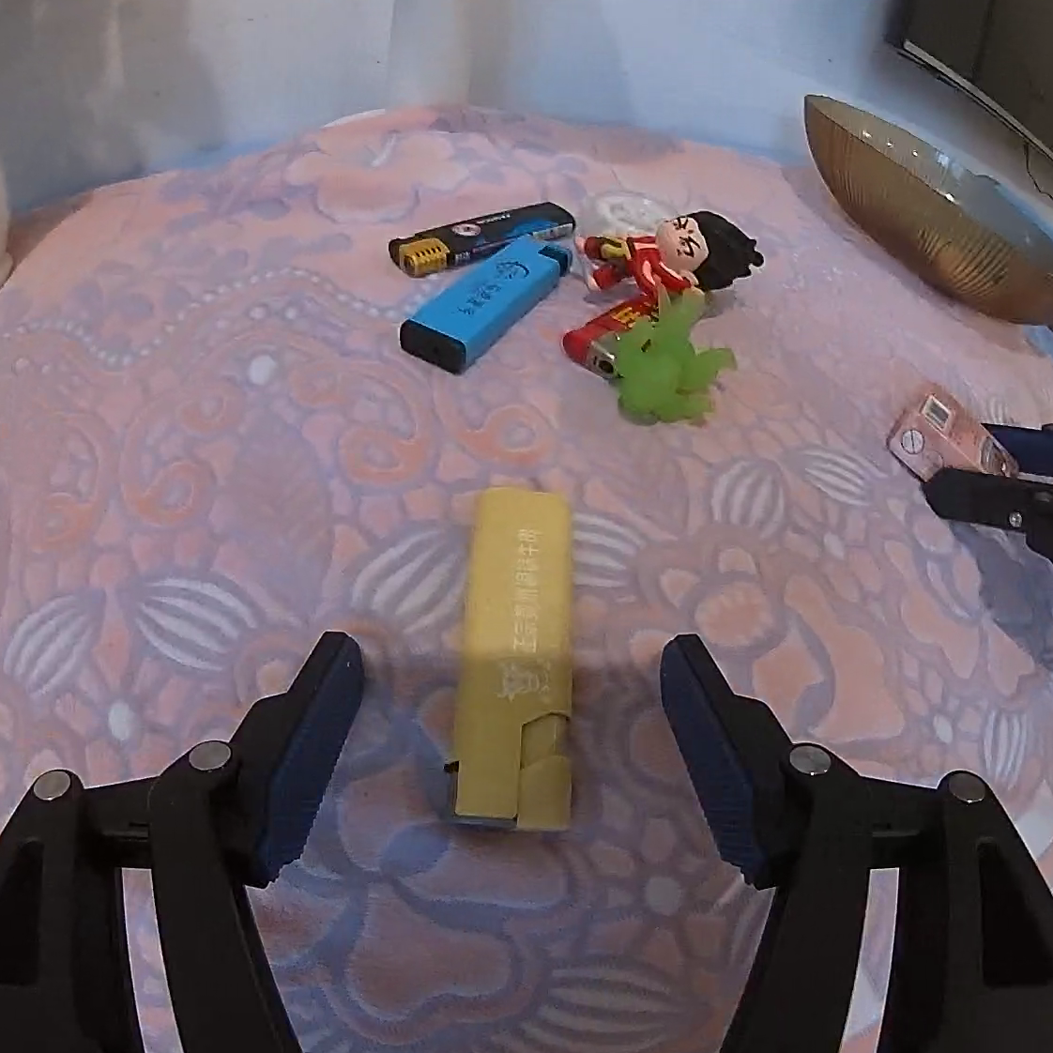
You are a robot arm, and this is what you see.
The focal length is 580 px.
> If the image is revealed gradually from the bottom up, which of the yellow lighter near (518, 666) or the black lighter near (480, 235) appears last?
the black lighter
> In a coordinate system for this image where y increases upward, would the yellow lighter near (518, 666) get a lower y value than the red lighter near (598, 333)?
yes
